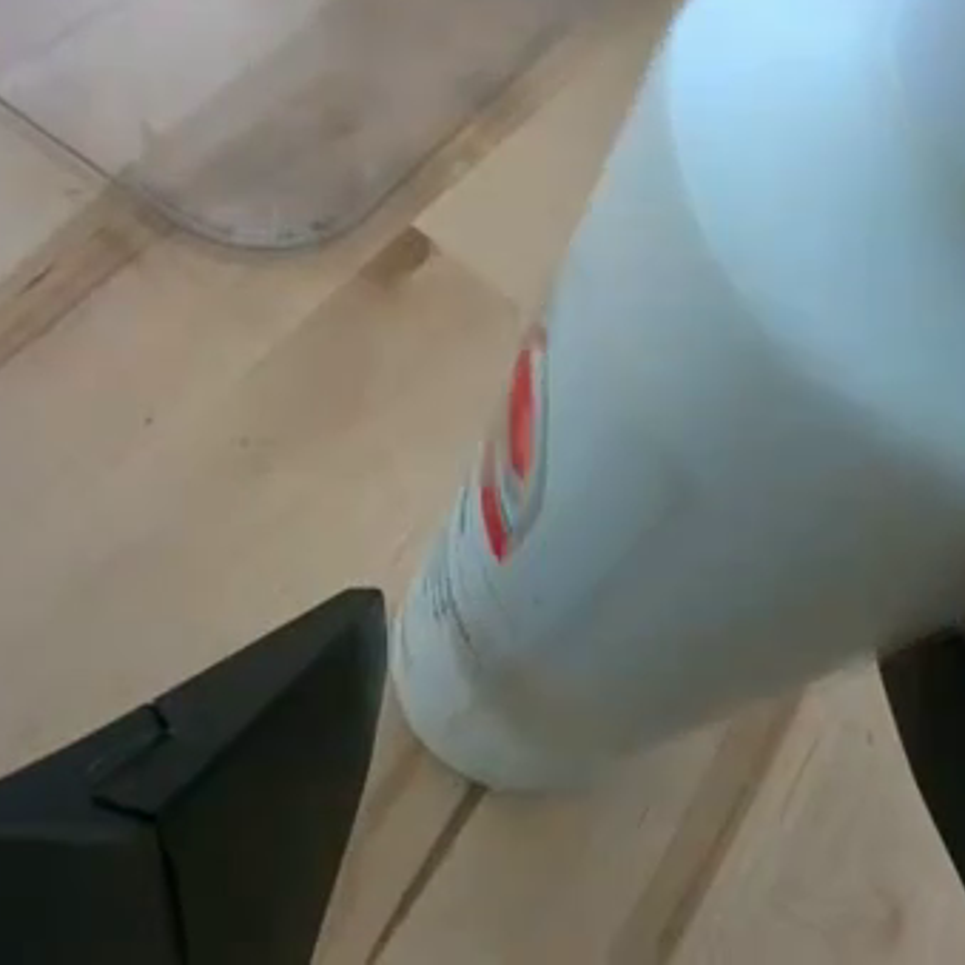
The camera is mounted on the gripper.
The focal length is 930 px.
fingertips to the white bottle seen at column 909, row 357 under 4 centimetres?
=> no
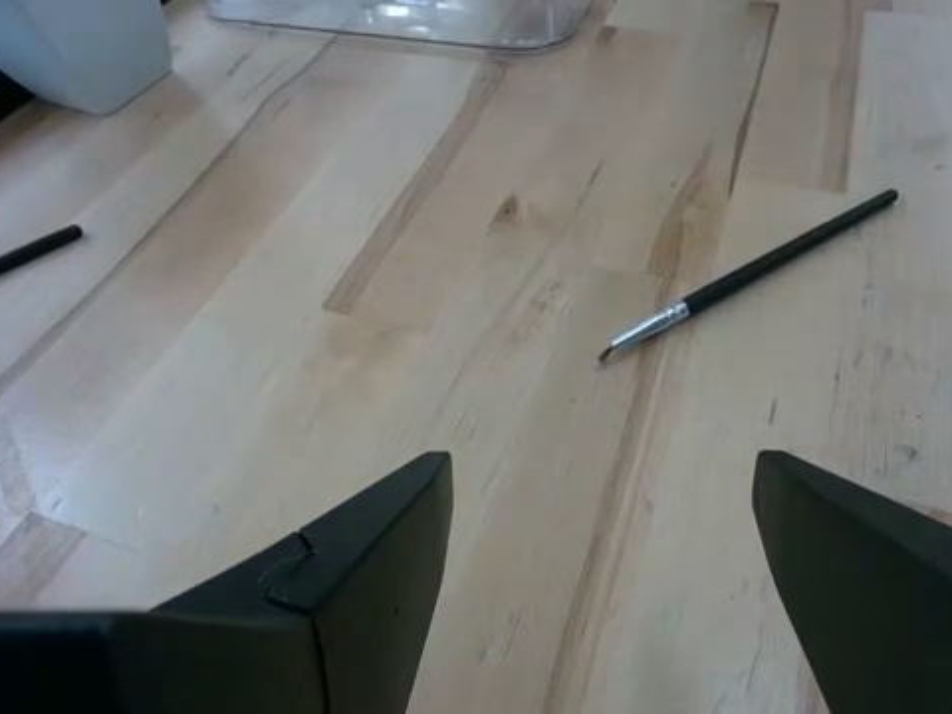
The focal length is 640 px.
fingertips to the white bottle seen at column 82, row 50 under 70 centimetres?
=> yes
